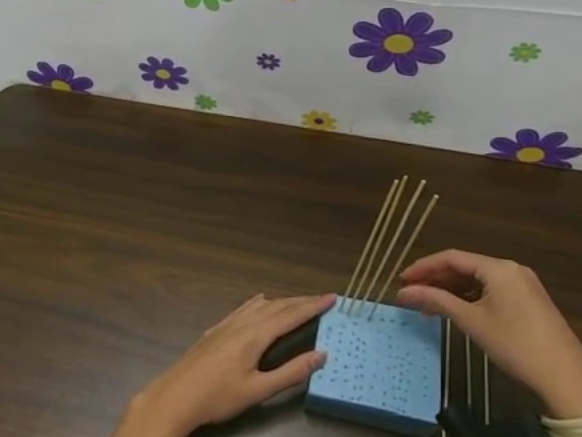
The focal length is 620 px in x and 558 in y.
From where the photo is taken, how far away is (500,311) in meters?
0.47

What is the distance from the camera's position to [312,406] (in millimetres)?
542

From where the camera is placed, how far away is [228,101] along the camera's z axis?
2.477 feet

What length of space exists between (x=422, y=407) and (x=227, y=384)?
15.1 centimetres

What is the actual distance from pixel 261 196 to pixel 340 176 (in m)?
0.10

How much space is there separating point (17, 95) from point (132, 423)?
0.53 metres

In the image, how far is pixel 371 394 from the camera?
0.53 meters

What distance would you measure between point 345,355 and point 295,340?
4.9 centimetres

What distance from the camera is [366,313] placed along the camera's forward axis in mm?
568

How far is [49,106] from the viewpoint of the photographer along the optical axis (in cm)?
78.0

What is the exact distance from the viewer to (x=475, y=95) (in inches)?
27.02

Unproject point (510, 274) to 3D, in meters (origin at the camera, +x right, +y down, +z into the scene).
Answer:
(0.152, 0.041, 0.476)

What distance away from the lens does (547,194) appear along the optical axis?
745 mm

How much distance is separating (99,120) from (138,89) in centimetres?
6.9

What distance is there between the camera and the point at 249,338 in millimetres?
517

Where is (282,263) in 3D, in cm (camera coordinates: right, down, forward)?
(-1.0, 5.0, 65.6)

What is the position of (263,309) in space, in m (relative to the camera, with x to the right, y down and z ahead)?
(-0.026, 0.085, 0.556)
